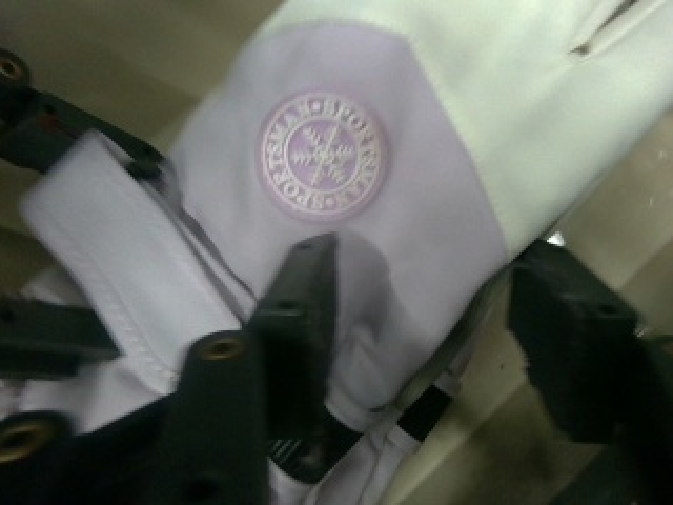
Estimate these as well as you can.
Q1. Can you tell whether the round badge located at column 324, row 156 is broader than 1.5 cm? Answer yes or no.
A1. Yes.

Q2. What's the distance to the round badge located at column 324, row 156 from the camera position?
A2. 10 cm.

